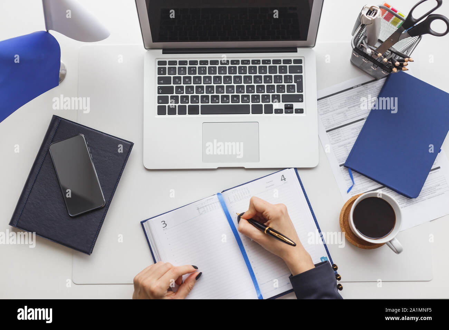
The distance between the lens and the open planner notebook near 232,248 is 83.6 centimeters.
Along the camera's viewing axis, the notebook page near 298,216 is 84.3 centimeters out.
The dark leather notebook near 49,195 is at a depth of 83.8 centimeters.
The distance between the lens and the laptop keyboard is 84.6 centimeters.
